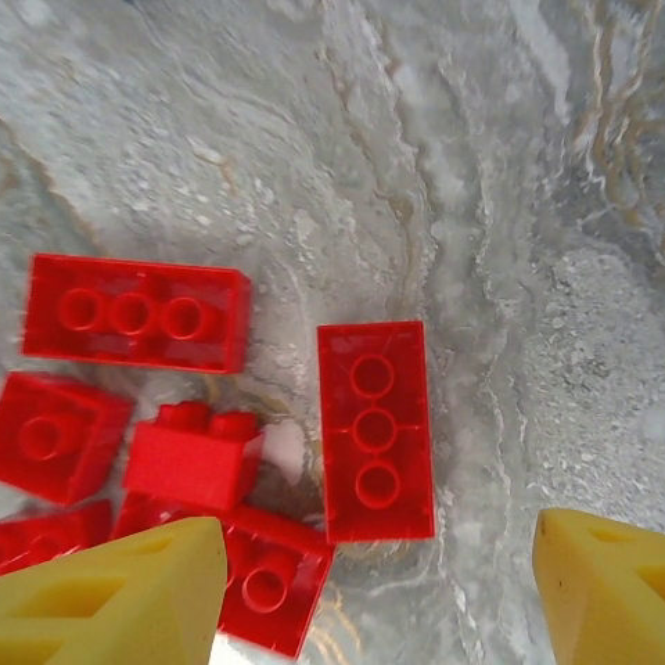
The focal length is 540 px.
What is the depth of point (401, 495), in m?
0.158
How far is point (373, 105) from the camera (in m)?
0.189
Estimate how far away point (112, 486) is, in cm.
18.0
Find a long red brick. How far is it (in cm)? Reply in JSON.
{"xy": [374, 430], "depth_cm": 16.1}
